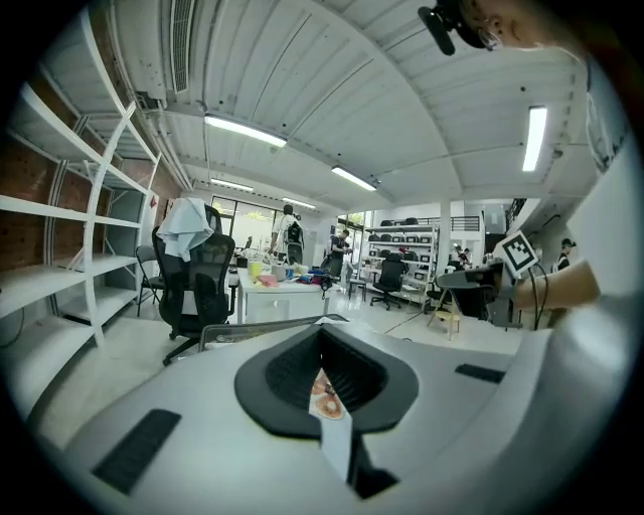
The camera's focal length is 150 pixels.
the point at (382, 263) camera depth: 3.4 m
the point at (217, 343) z-depth: 0.4 m
3D dist the point at (399, 280) to the point at (194, 254): 3.3 m
the point at (199, 247)–the point at (446, 225) distance: 4.3 m
camera depth of the point at (446, 225): 2.9 m
range to the point at (194, 254): 0.7 m
range to the point at (199, 247): 0.7 m
the point at (399, 280) depth value: 2.9 m
